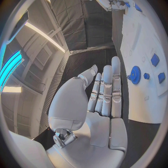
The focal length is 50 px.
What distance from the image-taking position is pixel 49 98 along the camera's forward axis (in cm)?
114.8

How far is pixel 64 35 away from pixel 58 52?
103.6 centimetres

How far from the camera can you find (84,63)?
989 millimetres

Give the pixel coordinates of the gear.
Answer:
(135, 74)

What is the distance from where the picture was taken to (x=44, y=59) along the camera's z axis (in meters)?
1.293

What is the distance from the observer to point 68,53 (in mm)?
1513

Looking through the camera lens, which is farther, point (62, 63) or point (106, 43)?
point (62, 63)

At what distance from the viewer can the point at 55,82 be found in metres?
1.260

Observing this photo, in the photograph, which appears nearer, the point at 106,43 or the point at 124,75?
the point at 124,75

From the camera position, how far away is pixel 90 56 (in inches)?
39.29

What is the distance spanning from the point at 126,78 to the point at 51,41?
1.840 meters

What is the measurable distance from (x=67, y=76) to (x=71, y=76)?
117 millimetres

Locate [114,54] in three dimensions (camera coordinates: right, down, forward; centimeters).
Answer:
(61.6, -49.1, 80.3)

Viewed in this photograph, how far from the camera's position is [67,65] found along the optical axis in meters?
1.191

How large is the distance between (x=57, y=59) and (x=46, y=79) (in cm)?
77.8

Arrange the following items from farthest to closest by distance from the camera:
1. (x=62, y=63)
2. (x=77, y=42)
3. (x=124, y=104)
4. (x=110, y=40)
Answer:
(x=62, y=63), (x=77, y=42), (x=110, y=40), (x=124, y=104)

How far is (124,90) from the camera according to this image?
0.787ft

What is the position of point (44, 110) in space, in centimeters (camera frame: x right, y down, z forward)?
(-124.6, 64.7, 107.9)
